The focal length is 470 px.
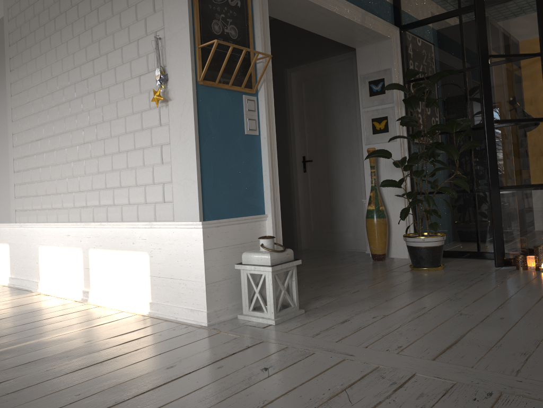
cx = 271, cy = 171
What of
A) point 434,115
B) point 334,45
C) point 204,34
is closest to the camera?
point 204,34

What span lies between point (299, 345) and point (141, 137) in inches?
65.3

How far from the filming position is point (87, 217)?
3523 millimetres

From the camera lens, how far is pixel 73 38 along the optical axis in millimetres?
3647

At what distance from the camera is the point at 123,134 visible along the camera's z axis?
3214 mm

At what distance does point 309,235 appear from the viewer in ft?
19.4

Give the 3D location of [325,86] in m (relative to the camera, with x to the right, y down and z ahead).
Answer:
(0.66, -1.04, 5.76)

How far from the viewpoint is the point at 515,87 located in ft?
13.0

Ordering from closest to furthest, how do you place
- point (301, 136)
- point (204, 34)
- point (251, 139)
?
point (204, 34), point (251, 139), point (301, 136)

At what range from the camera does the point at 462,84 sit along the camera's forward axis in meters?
4.48

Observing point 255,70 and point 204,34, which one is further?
point 255,70

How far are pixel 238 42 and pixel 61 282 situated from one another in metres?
2.45

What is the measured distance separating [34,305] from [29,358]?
136 centimetres

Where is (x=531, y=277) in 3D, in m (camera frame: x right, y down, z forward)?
(1.92, 0.78, 3.47)

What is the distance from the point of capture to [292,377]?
73.3 inches

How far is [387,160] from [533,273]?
1.73 meters

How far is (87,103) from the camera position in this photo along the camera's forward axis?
3.51 m

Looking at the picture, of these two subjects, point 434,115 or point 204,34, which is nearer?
point 204,34

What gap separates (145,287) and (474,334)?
6.53ft

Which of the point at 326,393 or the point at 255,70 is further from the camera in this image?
the point at 255,70

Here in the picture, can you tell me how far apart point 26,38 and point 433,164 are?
12.3 feet

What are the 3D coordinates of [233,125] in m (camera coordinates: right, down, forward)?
(-0.24, -0.29, 2.98)

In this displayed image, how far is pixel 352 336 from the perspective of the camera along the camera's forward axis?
234 centimetres
